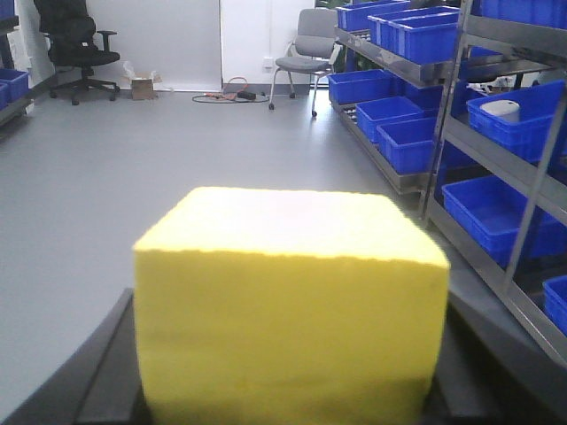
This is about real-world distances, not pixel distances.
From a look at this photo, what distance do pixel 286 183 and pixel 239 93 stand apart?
2059mm

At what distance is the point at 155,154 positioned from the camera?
9.455 feet

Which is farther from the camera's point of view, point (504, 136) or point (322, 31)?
point (322, 31)

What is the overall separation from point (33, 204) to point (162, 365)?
247.7cm

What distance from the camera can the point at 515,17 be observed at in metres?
1.447

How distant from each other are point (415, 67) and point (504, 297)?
1.081 m

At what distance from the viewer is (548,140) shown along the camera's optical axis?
1305mm

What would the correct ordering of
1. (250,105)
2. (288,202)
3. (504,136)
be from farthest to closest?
(250,105), (504,136), (288,202)

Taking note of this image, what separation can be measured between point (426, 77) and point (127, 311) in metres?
2.126

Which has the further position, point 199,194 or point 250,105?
point 250,105

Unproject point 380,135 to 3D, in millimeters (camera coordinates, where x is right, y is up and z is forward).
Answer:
(532, 338, 2401)

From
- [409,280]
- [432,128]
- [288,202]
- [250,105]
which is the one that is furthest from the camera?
[250,105]

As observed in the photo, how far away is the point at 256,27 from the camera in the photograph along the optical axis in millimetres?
4219

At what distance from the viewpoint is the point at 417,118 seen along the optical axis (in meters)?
2.567

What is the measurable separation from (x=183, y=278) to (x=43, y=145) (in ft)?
10.920

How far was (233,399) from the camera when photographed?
80 mm

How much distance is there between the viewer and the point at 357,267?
0.235 feet

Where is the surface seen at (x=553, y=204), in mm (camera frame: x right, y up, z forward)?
(800, -22, 1311)

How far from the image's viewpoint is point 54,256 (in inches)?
72.14

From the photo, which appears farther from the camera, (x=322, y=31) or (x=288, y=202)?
(x=322, y=31)

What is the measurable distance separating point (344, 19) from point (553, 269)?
2328 mm

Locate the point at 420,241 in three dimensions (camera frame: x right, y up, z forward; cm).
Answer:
(2.5, -0.8, 8.1)

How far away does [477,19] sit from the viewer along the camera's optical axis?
1598 millimetres
